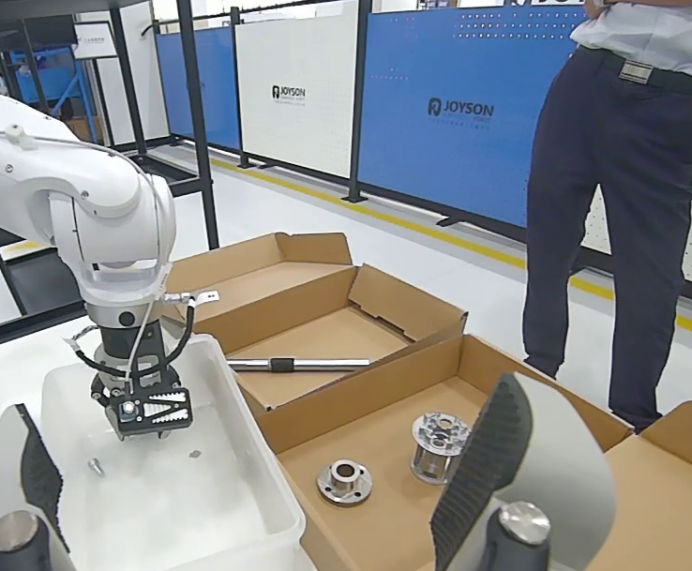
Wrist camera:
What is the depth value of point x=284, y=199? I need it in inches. 126.1 in
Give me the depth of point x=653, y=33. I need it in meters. 0.915 m
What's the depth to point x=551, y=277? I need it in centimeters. 124.1 cm
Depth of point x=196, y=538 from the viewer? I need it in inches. 14.5 in
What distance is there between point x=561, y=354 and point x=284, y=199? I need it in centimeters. 226.1 cm
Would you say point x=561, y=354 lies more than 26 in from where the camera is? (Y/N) Y
